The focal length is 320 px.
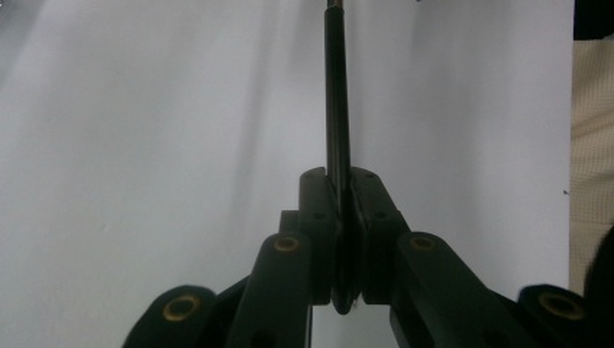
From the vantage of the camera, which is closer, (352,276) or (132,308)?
(352,276)

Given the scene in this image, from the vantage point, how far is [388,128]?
16.6cm

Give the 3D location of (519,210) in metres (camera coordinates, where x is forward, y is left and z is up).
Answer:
(0.156, -0.106, -0.018)

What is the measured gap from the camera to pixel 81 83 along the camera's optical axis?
16.7cm

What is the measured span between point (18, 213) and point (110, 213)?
0.04m

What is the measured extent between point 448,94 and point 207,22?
0.464 ft

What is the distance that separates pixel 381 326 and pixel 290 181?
0.08 meters

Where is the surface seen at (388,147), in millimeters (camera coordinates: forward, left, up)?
(163, -42, 14)

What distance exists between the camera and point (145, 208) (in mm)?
151

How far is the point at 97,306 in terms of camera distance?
13.9cm

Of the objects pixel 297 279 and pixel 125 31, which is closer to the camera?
pixel 297 279

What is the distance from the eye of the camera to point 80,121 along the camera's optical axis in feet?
0.53

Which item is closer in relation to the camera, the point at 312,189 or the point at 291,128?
the point at 312,189

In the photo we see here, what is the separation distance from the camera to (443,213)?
0.508 ft

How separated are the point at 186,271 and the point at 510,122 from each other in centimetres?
18.2

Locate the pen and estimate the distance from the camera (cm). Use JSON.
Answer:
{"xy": [336, 109], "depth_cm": 10.6}

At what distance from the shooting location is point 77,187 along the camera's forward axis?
0.15 m

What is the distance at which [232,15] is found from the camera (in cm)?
18.1
